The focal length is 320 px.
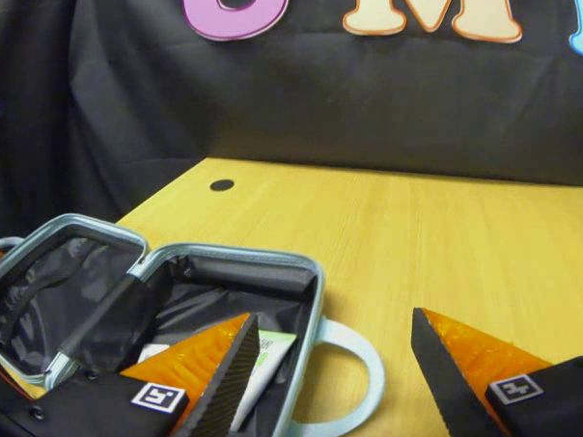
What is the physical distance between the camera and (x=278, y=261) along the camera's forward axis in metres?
0.378

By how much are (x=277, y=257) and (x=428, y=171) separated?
0.461m

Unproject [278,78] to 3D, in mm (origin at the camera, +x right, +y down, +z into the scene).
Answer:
(-35, -333, 591)

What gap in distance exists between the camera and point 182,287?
1.333ft

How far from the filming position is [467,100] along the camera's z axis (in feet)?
1.688

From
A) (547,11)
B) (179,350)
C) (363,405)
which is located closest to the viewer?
(179,350)

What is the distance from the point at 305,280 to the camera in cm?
35.5

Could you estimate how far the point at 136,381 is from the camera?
83 millimetres

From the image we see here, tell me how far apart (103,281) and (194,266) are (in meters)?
0.153

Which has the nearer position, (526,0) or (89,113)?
(526,0)

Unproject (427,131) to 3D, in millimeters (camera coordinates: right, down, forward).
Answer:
(288, -207, 587)

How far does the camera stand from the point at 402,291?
39.9cm

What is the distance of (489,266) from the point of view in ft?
1.327

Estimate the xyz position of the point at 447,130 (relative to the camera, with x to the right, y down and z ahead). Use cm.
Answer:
(33.1, -20.9, 57.1)

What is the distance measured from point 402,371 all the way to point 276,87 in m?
0.625

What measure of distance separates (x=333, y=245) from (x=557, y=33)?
2.299 feet

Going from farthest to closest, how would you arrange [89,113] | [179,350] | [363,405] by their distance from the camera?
[89,113] → [363,405] → [179,350]

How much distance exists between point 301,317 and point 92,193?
902 mm

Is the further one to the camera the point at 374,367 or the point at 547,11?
the point at 547,11

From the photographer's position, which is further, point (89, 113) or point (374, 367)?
point (89, 113)

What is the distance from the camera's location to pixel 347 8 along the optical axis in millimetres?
459

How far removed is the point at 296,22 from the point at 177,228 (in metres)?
0.518

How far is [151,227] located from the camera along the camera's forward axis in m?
0.578
